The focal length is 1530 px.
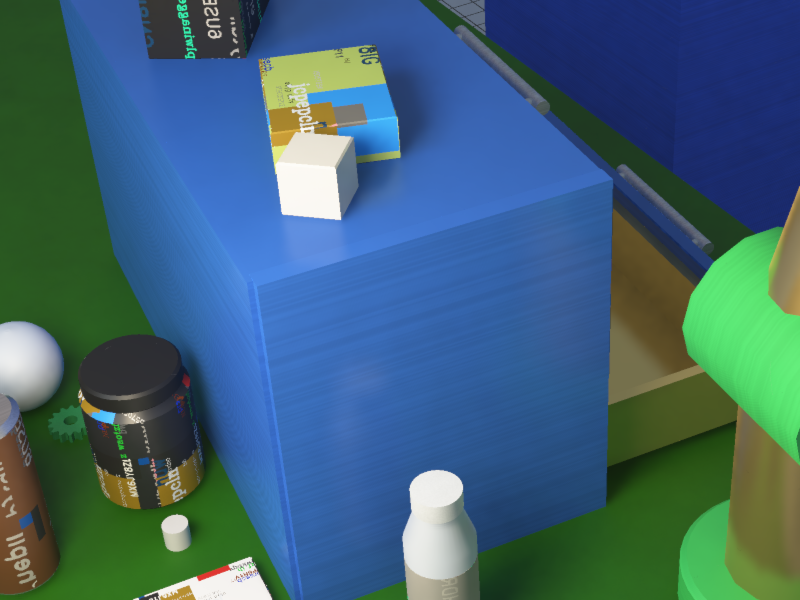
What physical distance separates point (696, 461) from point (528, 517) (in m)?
0.13

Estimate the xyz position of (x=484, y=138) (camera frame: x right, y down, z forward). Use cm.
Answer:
(5.0, -9.6, 91.0)

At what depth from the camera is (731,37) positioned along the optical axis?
7.196ft

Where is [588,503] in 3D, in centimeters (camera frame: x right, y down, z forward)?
(12.4, 13.4, 100.7)

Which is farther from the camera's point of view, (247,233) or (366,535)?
(366,535)

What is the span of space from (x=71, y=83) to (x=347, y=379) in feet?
2.59

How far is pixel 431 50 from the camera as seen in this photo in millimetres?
1004

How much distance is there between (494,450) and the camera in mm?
944

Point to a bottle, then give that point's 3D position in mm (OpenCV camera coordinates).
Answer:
(440, 541), at (23, 136, 861)

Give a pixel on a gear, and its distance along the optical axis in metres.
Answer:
(63, 426), 1.106 metres

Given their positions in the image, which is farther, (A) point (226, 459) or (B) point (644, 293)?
(B) point (644, 293)

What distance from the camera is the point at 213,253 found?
87.1 cm

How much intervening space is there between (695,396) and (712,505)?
0.07 m

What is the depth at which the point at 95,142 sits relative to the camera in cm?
119.9

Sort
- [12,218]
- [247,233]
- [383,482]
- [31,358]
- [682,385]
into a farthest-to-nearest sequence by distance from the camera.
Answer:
1. [12,218]
2. [31,358]
3. [682,385]
4. [383,482]
5. [247,233]

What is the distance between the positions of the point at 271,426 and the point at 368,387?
59mm

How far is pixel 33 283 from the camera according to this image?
126.6cm

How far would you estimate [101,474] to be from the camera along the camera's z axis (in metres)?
1.03

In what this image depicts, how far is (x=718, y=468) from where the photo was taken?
1038 mm
